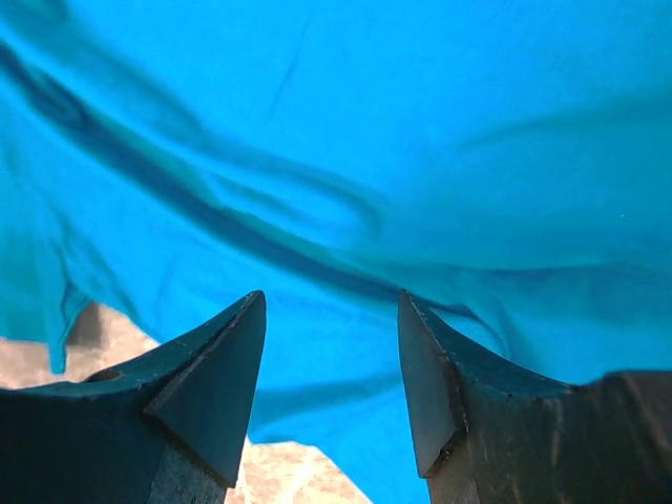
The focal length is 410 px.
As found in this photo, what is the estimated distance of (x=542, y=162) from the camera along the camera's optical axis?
0.515 ft

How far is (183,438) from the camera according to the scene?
75mm

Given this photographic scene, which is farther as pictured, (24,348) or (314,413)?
(24,348)

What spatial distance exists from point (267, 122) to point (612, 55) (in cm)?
13.6

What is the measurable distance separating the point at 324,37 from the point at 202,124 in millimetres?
73

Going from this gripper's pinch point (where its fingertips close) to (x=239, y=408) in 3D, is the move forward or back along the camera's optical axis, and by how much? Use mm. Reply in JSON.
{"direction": "back", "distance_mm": 36}

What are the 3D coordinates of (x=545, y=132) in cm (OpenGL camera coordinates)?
(7.5, 4.4, -15.4)

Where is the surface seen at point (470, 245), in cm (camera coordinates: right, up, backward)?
(5.3, 0.2, -17.5)

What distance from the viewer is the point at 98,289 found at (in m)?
0.255

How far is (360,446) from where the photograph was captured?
9.01 inches

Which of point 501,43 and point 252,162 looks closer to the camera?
point 501,43

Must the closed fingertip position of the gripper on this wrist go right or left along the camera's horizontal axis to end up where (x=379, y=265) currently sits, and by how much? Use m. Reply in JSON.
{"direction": "right", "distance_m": 0.021}

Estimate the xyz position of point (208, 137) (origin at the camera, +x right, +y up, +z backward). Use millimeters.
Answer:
(-66, 55, -199)

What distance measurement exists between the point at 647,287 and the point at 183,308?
0.227m

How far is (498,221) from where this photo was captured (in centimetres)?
16.8

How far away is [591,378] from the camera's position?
0.175 metres

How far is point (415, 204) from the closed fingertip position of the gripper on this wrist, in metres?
0.059

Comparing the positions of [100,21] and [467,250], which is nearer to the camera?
[467,250]

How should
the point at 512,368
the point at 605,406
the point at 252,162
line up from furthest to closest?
the point at 252,162, the point at 512,368, the point at 605,406

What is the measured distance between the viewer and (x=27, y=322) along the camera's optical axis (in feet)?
0.969

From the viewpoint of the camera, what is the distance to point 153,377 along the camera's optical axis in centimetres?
7.1

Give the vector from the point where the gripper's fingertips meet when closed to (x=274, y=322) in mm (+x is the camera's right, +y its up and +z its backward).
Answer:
(-32, -21, -72)

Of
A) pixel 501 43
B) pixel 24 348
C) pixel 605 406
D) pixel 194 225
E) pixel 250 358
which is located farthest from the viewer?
pixel 24 348

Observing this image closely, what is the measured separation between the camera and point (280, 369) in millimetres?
230

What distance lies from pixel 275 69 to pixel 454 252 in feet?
0.364

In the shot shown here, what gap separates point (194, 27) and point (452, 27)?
11.4cm

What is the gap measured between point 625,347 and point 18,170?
340 mm
